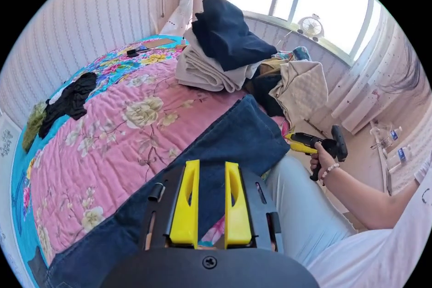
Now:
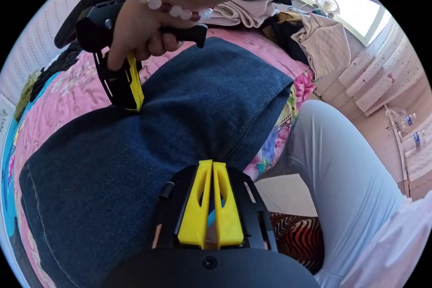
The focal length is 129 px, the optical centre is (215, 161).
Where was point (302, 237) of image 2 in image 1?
hidden
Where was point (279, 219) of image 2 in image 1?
hidden
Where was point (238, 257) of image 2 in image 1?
on the gripper
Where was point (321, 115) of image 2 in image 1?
[286, 171]
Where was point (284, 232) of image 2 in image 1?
hidden
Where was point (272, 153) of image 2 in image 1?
hidden
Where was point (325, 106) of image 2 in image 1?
[291, 161]
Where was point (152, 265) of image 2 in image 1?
on the gripper
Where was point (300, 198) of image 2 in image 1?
hidden
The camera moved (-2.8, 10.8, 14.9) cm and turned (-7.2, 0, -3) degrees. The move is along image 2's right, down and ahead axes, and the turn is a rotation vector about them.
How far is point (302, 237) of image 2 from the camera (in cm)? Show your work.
Same point in image 1: hidden, so can't triangulate
Estimated depth ≈ 20.3 cm
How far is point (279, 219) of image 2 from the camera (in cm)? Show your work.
Same point in image 1: hidden, so can't triangulate
Estimated depth ≈ 30.8 cm
